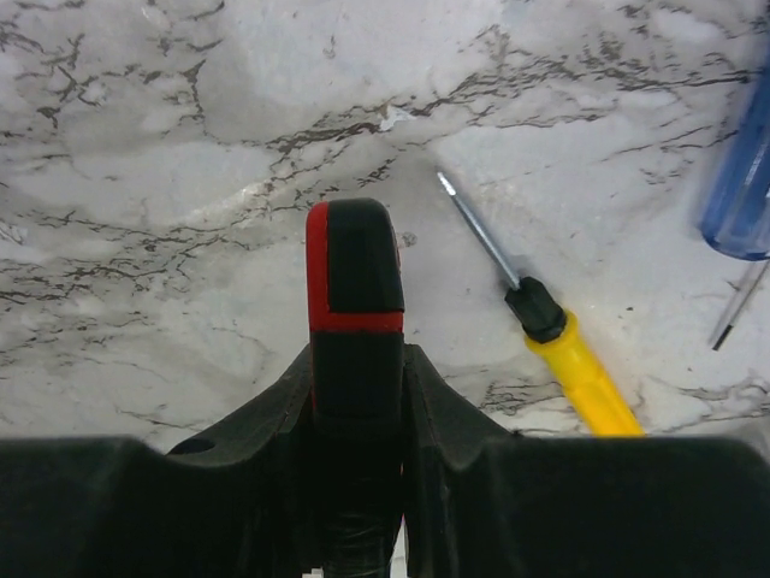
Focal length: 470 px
Operator question: is the yellow-handled screwdriver at (551,330) on the right of the gripper? Return a boolean. true
